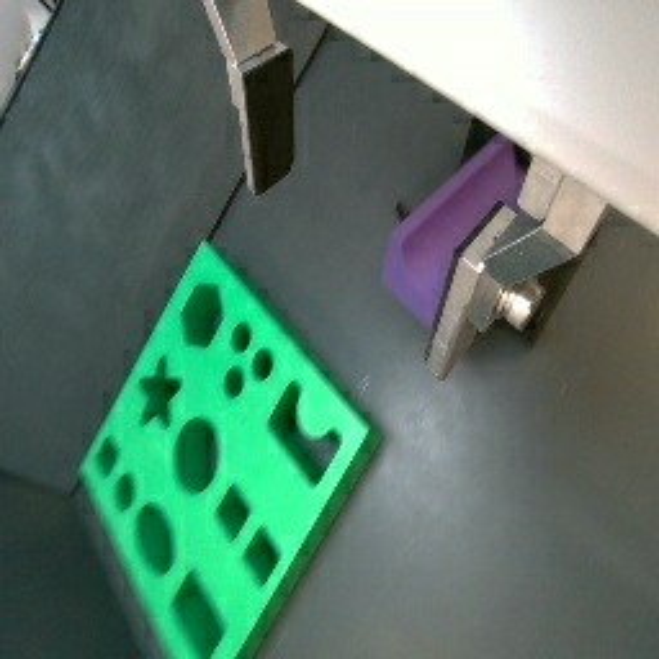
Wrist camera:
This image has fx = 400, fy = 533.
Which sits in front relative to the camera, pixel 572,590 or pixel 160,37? pixel 572,590
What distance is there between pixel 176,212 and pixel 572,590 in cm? 45.4 centimetres
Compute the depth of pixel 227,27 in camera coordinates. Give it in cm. 13.7 centimetres
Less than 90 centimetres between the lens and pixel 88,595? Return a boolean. true
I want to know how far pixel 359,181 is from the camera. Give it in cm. 41.3 centimetres
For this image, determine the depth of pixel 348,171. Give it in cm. 41.9 centimetres
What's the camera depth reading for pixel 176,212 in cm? 45.5 centimetres
